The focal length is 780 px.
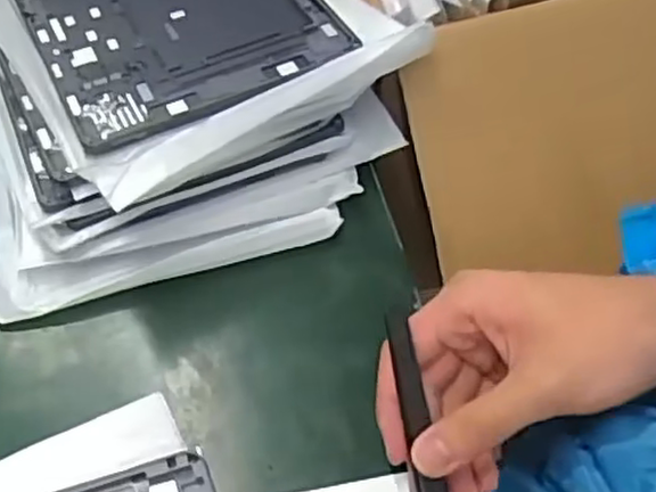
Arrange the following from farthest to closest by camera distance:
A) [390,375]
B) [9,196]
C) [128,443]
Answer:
[9,196], [390,375], [128,443]

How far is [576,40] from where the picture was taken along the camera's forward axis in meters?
0.455

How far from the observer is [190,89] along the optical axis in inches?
16.63

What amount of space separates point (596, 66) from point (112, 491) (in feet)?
1.120

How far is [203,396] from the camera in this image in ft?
1.249

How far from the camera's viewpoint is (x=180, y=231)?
0.421 meters

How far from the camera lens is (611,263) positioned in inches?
18.76

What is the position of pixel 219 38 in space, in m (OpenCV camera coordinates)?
(-0.065, -0.122, 0.448)

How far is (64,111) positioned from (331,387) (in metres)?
0.204

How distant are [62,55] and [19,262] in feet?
0.417

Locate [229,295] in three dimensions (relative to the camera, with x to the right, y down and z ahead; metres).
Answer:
(-0.056, 0.027, 0.427)

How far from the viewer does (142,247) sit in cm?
41.7

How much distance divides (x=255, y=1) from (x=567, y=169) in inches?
8.19

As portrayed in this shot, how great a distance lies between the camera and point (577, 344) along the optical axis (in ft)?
1.094

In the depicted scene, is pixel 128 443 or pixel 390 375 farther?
pixel 390 375

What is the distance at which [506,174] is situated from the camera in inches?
18.69

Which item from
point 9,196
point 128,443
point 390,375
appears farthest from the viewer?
point 9,196

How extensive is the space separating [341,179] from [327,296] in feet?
0.220

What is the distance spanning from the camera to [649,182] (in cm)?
47.2

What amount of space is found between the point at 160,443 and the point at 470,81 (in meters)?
0.274

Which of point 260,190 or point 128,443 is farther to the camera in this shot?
point 260,190

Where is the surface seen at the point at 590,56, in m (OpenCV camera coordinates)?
(0.140, -0.105, 0.456)

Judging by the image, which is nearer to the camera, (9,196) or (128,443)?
(128,443)
